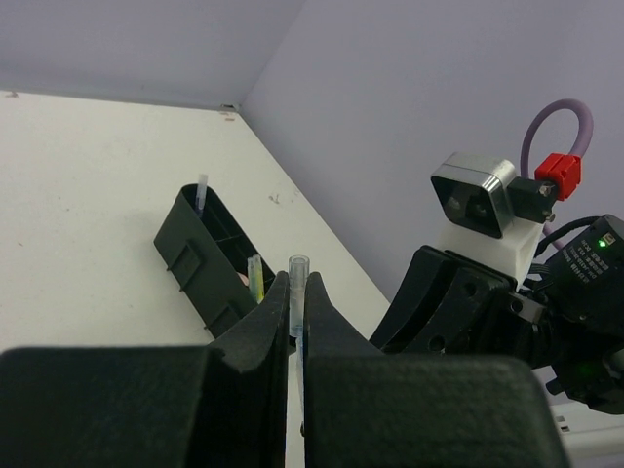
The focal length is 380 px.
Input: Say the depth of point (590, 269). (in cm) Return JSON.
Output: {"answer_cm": 22.8}
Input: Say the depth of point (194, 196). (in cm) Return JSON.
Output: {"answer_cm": 48.1}
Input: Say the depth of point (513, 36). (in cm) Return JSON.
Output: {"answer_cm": 61.0}
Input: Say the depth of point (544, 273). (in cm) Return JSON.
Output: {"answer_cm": 24.9}
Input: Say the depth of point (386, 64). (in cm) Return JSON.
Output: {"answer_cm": 73.1}
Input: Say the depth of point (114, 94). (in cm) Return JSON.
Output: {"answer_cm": 67.2}
